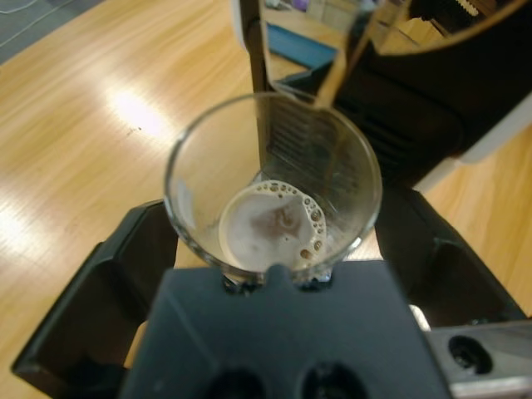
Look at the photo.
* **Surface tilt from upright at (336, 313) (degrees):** 61
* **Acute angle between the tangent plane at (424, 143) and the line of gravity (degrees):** 3
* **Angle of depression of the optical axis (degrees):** 64
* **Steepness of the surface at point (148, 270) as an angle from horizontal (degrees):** 82
